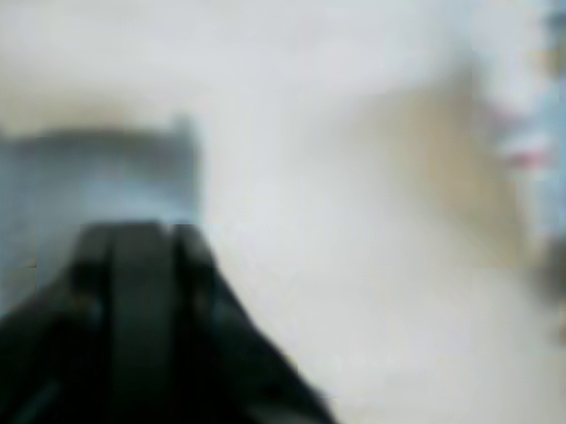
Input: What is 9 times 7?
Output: 63
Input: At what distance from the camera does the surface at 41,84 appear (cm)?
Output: 19.4
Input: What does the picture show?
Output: A blurry close view of a pale surface with a dark shape at the lower left, a grey-blue patch behind it and a colourful, indistinct area at the right.
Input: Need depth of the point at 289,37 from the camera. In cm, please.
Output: 20.2
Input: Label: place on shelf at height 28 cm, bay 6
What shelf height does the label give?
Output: 28 cm
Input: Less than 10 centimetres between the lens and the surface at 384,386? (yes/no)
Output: no
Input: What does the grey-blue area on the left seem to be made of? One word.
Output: Unclear
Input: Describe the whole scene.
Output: The view is very blurry, with a pale, cream-coloured surface filling most of it. A dark shape sits at the bottom left in front of a grey-blue area, and something multicoloured runs along the right edge. Little fine detail can be made out.
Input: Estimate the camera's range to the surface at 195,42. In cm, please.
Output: 20.0
